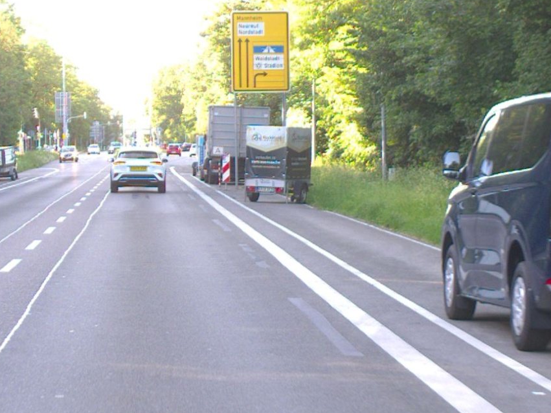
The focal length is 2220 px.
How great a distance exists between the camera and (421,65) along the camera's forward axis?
7467 cm

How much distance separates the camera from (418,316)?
20527mm

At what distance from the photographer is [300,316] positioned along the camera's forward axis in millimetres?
20295

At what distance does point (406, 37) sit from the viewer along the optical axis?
7455 centimetres

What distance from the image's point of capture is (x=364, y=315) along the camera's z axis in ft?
67.8

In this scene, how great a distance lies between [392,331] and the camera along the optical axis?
18866 millimetres
